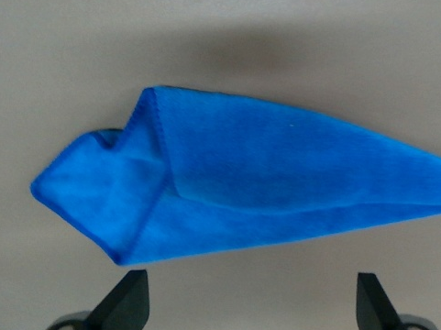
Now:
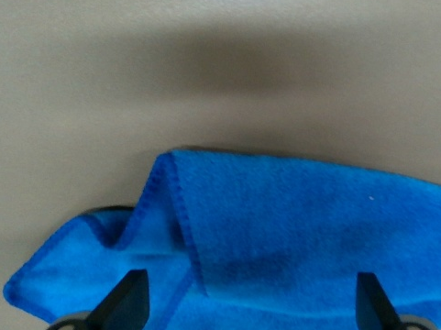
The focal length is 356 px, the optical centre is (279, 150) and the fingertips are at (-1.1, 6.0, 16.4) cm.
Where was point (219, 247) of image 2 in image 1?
[183, 151]
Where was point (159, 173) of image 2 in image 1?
[144, 102]
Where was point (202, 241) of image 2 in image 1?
[172, 147]
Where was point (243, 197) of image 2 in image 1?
[201, 118]
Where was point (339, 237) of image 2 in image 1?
[269, 153]
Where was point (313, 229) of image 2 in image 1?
[250, 146]
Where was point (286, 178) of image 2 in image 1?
[231, 108]
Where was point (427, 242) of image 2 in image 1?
[332, 160]
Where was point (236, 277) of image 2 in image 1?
[195, 173]
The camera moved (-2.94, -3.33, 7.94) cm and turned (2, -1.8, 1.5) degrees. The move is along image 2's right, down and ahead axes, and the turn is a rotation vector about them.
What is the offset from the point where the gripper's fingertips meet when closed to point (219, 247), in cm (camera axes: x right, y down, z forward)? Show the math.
Match in image 1: (183, 151)
Lens distortion: small
Corrected for the turn = (183, 151) rotated by (-2, 1.8, -1.5) degrees = (195, 166)
Disparity in y = 166 - 247 = -81 px
Pixels from centre = 166 - 150 = 16 px
Depth = (focal length × move down - pixels from centre × move ahead) / disparity = (356 × (-3.33) - 16 × 7.94) / (-81) = (-1185.48 - 127.04) / (-81) = -1312.52 / (-81) = 16.2 cm
Right of the camera = (x - centre x) × depth / focal length = (219 - 279) × 16.2 / 356 = -2.7 cm
Down from the camera = (y - centre y) × depth / focal length = (247 - 150) × 16.2 / 356 = 4.4 cm
From the fingertips = (right, down, depth) - fingertips = (-2.7, 4.4, 16.2) - (-1.1, 6.0, 16.4) = (-1.6, -1.6, -0.2) cm
Between the fingers? maybe
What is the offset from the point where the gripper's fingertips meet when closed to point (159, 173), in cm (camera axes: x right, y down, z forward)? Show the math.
Match in image 1: (144, 102)
Lens distortion: small
Corrected for the turn = (144, 102) rotated by (-2, 1.8, -1.5) degrees = (156, 118)
Disparity in y = 118 - 173 = -55 px
Pixels from centre = 118 - 150 = -32 px
Depth = (focal length × move down - pixels from centre × move ahead) / disparity = (356 × (-3.33) - (-32) × 7.94) / (-55) = (-1185.48 - (-254.08)) / (-55) = -931.4 / (-55) = 16.9 cm
Right of the camera = (x - centre x) × depth / focal length = (159 - 279) × 16.9 / 356 = -5.7 cm
Down from the camera = (y - centre y) × depth / focal length = (173 - 150) × 16.9 / 356 = 1.1 cm
From the fingertips = (right, down, depth) - fingertips = (-5.7, 1.1, 16.9) - (-1.1, 6.0, 16.4) = (-4.6, -4.9, 0.5) cm
Between the fingers? no
